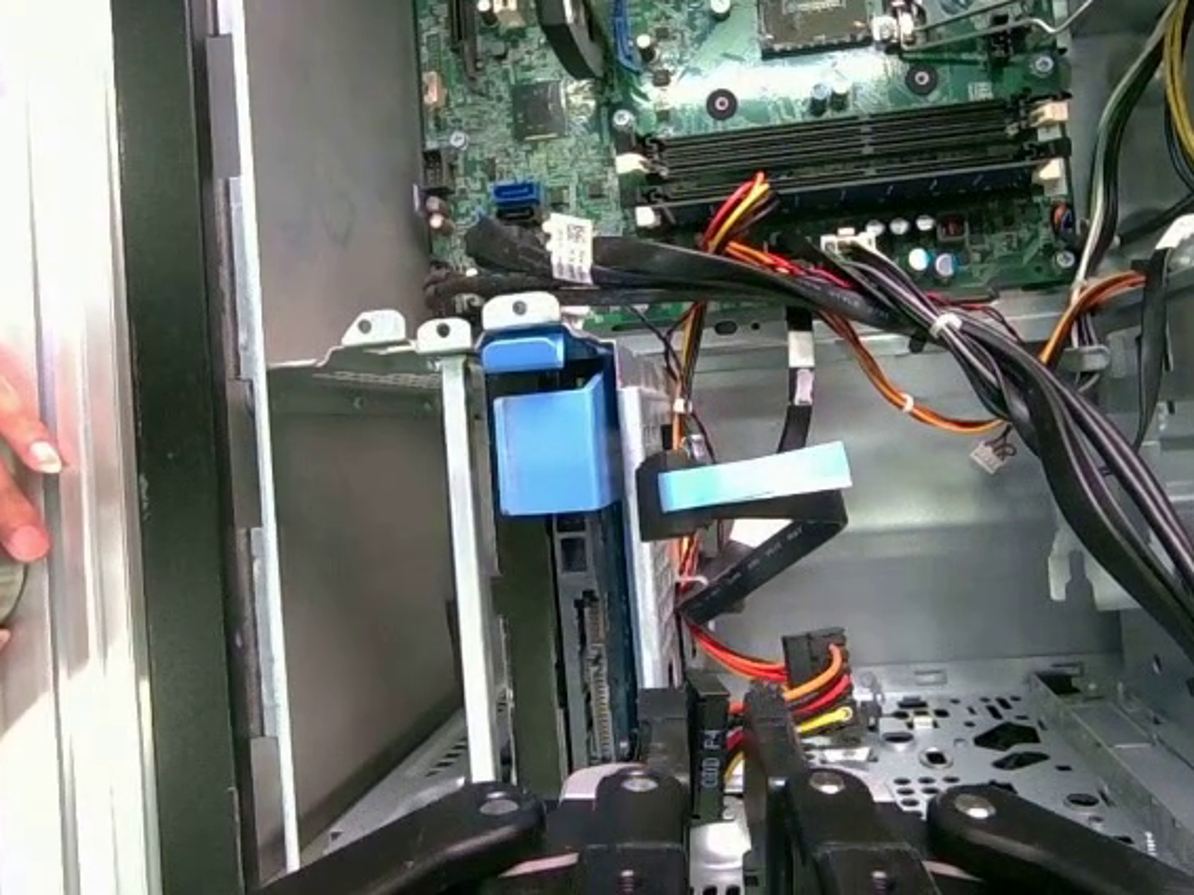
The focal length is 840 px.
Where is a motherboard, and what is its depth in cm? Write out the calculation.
Location: (636, 45)
Endpoints: (422, 88), (1064, 88)
Span in pixels = 1064 - 422 = 642 px
Actual span ≈ 24.2 cm
Distance = focal length × actual span / span in pixels = 840 × 24.2 / 642 = 31.7 cm
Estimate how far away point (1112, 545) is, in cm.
19.5
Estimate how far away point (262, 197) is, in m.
0.228
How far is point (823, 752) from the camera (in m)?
0.272
